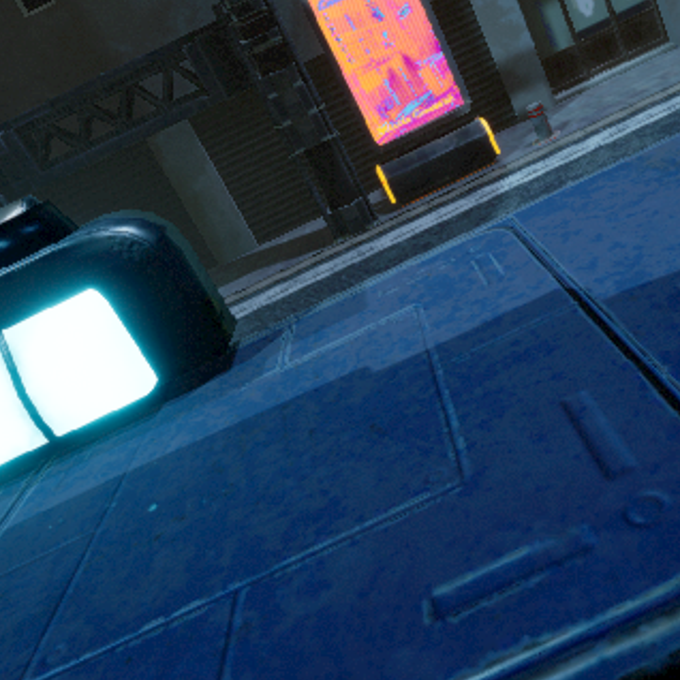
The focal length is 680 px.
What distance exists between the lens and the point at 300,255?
34.4ft

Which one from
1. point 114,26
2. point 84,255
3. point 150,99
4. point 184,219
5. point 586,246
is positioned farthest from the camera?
point 184,219

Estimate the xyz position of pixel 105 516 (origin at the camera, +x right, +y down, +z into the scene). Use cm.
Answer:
(-39, 29, 130)

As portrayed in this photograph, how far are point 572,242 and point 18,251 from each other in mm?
1157

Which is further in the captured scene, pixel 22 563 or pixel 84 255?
pixel 84 255

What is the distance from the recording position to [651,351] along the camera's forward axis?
0.90 meters

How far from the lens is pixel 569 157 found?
8.55 m

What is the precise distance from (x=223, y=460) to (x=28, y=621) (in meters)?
0.34

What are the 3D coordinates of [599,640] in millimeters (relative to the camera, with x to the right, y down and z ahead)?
(227, 254, 609)

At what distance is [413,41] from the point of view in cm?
1095

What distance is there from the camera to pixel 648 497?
2.30 ft

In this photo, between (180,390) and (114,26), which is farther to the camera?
(114,26)

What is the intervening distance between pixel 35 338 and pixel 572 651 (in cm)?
129

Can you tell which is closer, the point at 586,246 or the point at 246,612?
the point at 246,612

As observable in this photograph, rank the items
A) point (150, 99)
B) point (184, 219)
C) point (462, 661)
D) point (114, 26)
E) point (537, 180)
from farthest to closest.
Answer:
1. point (184, 219)
2. point (114, 26)
3. point (150, 99)
4. point (537, 180)
5. point (462, 661)

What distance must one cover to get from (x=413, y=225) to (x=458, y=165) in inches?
55.0

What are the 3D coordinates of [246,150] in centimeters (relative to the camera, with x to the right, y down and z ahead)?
(-156, -333, 1177)

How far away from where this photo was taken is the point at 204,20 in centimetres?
1080

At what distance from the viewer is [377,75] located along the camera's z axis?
11198 mm

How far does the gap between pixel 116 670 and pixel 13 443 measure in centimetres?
83

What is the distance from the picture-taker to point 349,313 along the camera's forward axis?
1.57 meters

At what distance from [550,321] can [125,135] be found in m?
9.69

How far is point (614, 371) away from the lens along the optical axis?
90 centimetres
